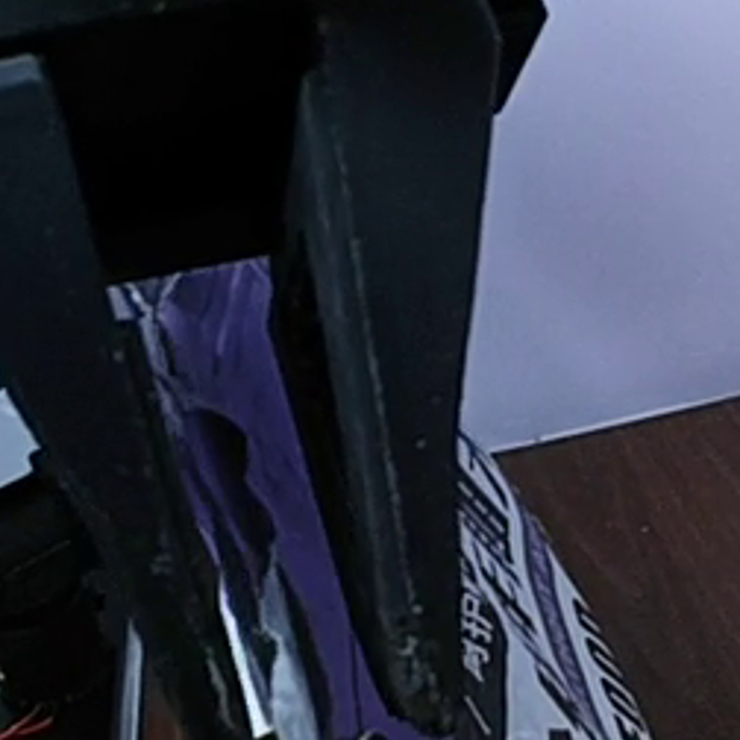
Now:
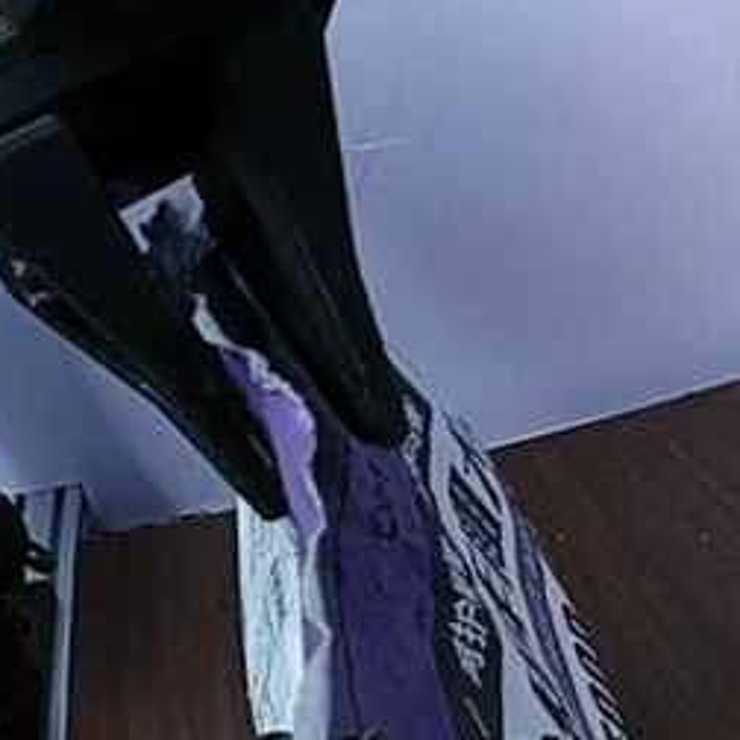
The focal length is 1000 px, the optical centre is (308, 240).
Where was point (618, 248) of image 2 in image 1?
[709, 234]
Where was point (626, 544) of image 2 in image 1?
[711, 538]
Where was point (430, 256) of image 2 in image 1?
[521, 237]
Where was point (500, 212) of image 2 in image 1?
[593, 194]
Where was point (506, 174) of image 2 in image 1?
[601, 156]
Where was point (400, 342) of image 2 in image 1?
[488, 322]
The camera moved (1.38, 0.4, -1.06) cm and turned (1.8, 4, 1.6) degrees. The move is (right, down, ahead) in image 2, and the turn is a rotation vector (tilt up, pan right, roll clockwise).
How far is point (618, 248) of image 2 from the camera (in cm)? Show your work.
Same point in image 1: (709, 234)
Lens distortion: too large to triangulate
Depth by eye ≈ 70.4 cm
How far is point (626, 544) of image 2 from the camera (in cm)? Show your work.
Same point in image 1: (711, 538)
Lens distortion: too large to triangulate
Depth by eye ≈ 54.4 cm
